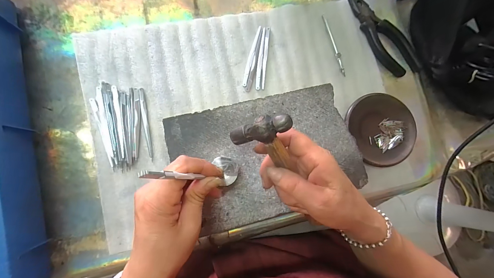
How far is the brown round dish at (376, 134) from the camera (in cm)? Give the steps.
Opposite edges: (380, 93), (380, 167)
Real span parallel to the image plane: about 11.8 cm
Span in the image = 167 - 93 = 74 px
Focal length: about 210 px
Depth = focal length * real span / span in the image = 210 * 11.8 / 74 = 33.5 cm
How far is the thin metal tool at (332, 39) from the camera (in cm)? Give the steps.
Opposite edges: (323, 15), (344, 76)
Real span parallel to the image plane: about 10.7 cm
Span in the image = sqrt((344 - 323)^2 + (76 - 15)^2) = 65 px
Depth = focal length * real span / span in the image = 210 * 10.7 / 65 = 34.6 cm
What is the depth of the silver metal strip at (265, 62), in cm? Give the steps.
Opposite edges: (268, 27), (262, 89)
Real span parallel to the image plane: about 10.0 cm
Span in the image = sqrt((268 - 262)^2 + (89 - 27)^2) = 62 px
Depth = focal length * real span / span in the image = 210 * 10.0 / 62 = 33.9 cm
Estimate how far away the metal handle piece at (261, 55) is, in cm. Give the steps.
Opposite edges: (263, 28), (258, 90)
Real span parallel to the image plane: about 9.9 cm
Span in the image = sqrt((263 - 258)^2 + (90 - 28)^2) = 62 px
Depth = focal length * real span / span in the image = 210 * 9.9 / 62 = 33.5 cm
